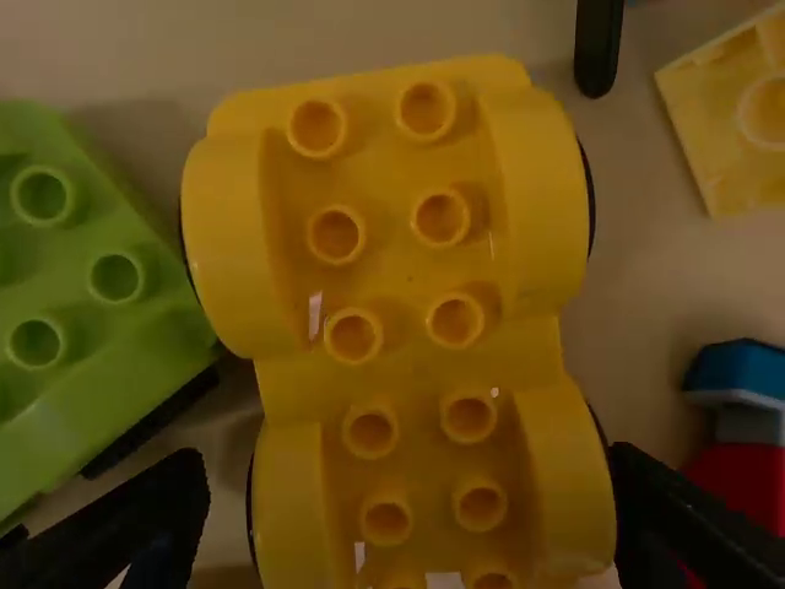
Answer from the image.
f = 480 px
[request] Tell me if the gripper is on the right or left side of the pale yellow block @ (x=736, y=117) as shown in the photo.
[reply] left
[request] To bring the green block @ (x=92, y=295) to the pale yellow block @ (x=736, y=117), is the motion to the right or to the left in the image?
[reply] right
[request] Is 4.1 centimeters of forward travel too little to carry the fingertips to the point where they line up with the pale yellow block @ (x=736, y=117)?
[reply] no
[request] Which vertical direction in image space decreases the gripper's distance from the green block @ (x=92, y=295)?
[reply] up
[request] On the screen, to get to the green block @ (x=92, y=295), which vertical direction does the pale yellow block @ (x=736, y=117) need to take?
[reply] down
